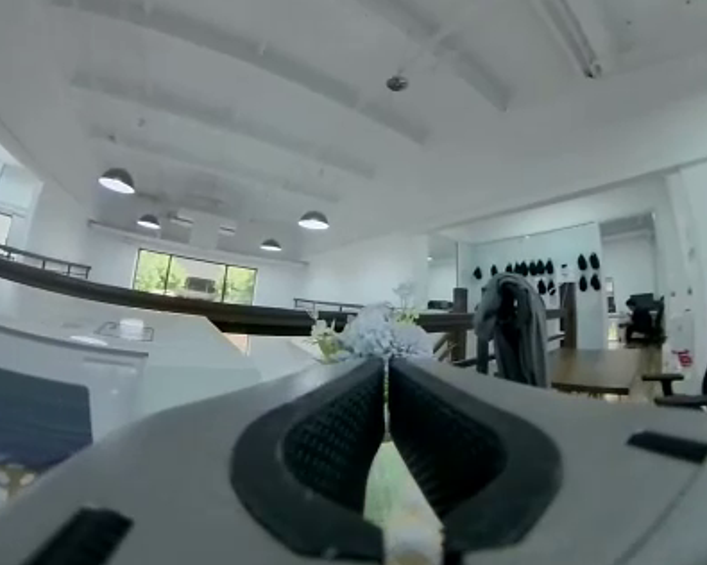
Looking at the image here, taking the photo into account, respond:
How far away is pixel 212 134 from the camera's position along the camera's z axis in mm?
3707

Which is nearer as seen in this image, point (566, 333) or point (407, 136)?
point (566, 333)

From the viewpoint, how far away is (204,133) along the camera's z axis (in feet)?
11.979

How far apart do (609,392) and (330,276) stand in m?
5.171

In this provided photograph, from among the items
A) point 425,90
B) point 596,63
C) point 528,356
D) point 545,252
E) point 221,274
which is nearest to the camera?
point 528,356

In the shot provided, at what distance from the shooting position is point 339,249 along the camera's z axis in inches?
224.27

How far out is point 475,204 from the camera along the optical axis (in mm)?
3050

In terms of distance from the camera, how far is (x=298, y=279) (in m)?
5.989

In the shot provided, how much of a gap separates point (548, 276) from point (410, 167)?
2.996 metres

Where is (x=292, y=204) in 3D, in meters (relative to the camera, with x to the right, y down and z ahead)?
(-1.406, -1.726, 5.879)

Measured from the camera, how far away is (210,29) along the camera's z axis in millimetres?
1959

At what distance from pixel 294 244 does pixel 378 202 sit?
2397mm

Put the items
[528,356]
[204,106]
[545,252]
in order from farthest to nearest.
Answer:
[545,252] > [204,106] > [528,356]

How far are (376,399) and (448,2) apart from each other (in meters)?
2.929

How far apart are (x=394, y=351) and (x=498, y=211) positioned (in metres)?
3.170

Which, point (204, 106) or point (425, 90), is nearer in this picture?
point (425, 90)

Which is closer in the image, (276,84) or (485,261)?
(276,84)

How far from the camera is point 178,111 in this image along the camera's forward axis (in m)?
3.081

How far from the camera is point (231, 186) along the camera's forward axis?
522.7cm

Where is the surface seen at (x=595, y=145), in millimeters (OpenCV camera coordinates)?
(2375, -1230, 1796)

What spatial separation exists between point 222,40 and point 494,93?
3286 mm

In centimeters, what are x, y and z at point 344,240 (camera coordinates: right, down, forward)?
(-19.1, -85.7, 550.0)

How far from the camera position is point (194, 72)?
2498 millimetres
